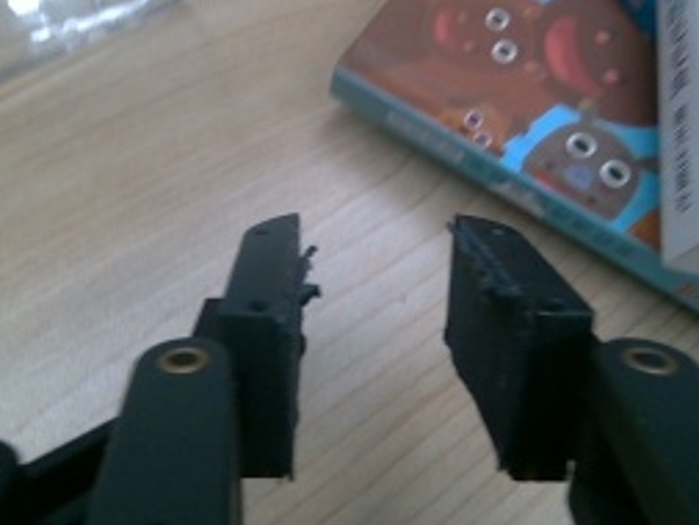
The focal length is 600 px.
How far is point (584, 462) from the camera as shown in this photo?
0.075m

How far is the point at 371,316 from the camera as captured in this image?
0.139 meters

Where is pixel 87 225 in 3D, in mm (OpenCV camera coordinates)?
(-62, -9, 138)

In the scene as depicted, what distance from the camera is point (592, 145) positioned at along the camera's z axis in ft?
0.454

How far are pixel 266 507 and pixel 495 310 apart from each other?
6.7 centimetres

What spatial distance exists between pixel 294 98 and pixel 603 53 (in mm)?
78

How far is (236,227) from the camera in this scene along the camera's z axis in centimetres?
14.2

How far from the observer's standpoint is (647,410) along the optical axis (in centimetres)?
6.4

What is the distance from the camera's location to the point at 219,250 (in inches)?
5.50

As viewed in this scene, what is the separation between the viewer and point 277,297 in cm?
7.8

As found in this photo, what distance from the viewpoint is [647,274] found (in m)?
0.136

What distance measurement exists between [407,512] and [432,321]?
4.1cm

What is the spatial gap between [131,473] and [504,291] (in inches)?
2.05

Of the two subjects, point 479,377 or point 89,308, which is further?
point 89,308

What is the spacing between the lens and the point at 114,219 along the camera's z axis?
13.9 cm

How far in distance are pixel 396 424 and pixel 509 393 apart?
54mm

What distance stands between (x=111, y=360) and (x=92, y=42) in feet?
0.285

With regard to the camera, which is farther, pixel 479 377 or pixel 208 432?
pixel 479 377

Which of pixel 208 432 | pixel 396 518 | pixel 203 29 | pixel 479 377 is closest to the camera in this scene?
pixel 208 432

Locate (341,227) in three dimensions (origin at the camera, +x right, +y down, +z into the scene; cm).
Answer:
(-0.2, -0.8, 14.6)

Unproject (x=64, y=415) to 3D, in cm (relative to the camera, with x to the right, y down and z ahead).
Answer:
(-5.9, 3.2, 12.2)

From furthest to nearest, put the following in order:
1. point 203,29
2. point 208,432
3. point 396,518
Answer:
1. point 203,29
2. point 396,518
3. point 208,432
